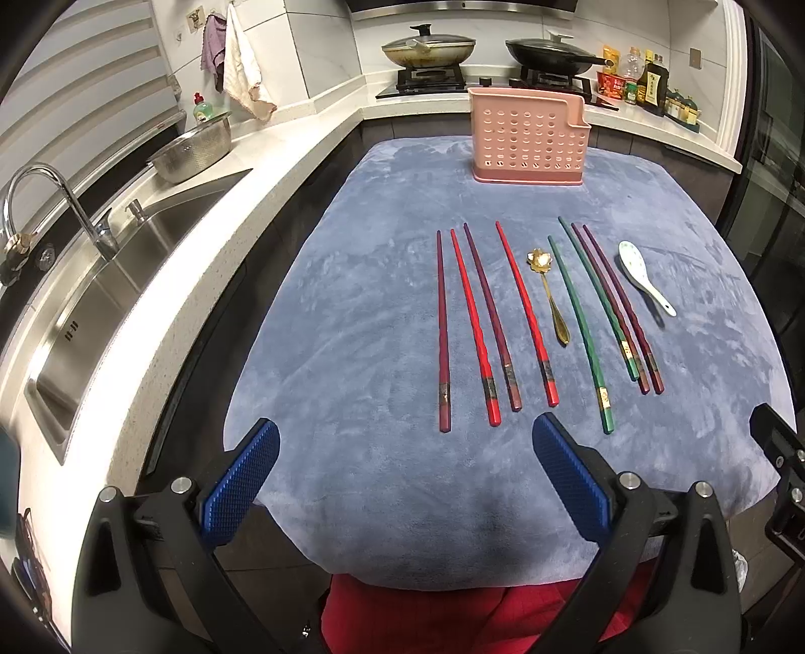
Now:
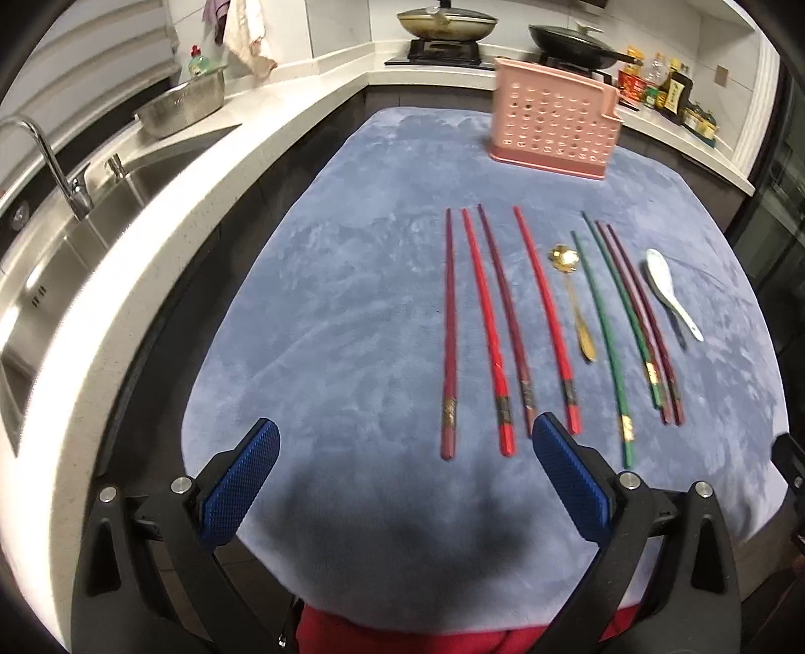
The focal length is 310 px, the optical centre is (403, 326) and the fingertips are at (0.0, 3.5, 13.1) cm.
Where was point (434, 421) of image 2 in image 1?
[433, 402]
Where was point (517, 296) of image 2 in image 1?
[498, 297]
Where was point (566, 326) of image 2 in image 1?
[543, 317]
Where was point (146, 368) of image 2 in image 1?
[189, 383]
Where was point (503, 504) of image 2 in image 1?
[495, 466]
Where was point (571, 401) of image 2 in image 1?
[549, 378]
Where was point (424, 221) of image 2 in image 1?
[418, 243]
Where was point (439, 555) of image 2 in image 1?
[442, 513]
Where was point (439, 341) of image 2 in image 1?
[434, 339]
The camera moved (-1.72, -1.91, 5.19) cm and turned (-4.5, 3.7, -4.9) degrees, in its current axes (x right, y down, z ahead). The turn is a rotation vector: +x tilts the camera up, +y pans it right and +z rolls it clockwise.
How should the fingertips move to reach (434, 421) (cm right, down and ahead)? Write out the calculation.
Match in image 1: (433, 402)
Lens distortion: small
Corrected for the turn = (433, 402) rotated by (4.5, -3.7, 4.9) degrees = (407, 378)
Parallax in y = 378 - 421 = -43 px
Pixels from centre = 378 - 326 = 52 px
Depth = (focal length * move down - pixels from centre * move ahead) / parallax = (310 * (-1.91) - 52 * 5.19) / (-43) = (-592.1 - 269.88) / (-43) = -861.98 / (-43) = 20.0 cm
Right of the camera ~ 2.1 cm
Down from the camera ~ 6.3 cm
From the fingertips = (right, down, depth) - fingertips = (2.1, 6.3, 20.0) - (0.0, 3.5, 13.1) = (2.1, 2.8, 6.9) cm
Would closing now pinch that exact spot? no
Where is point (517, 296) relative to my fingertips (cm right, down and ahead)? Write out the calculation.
Match in image 1: (498, 297)
Lens distortion: small
Corrected for the turn = (498, 297) rotated by (4.5, -3.7, 4.9) degrees = (480, 280)
Parallax in x = 480 - 517 = -37 px
Pixels from centre = 480 - 403 = 77 px
Depth = (focal length * move right - pixels from centre * move ahead) / parallax = (310 * (-1.72) - 77 * 5.19) / (-37) = (-533.2 - 399.63) / (-37) = -932.83 / (-37) = 25.2 cm
Right of the camera ~ 9.8 cm
Down from the camera ~ -2.6 cm
From the fingertips = (right, down, depth) - fingertips = (9.8, -2.6, 25.2) - (0.0, 3.5, 13.1) = (9.8, -6.1, 12.1) cm
Would closing now pinch that exact spot? no
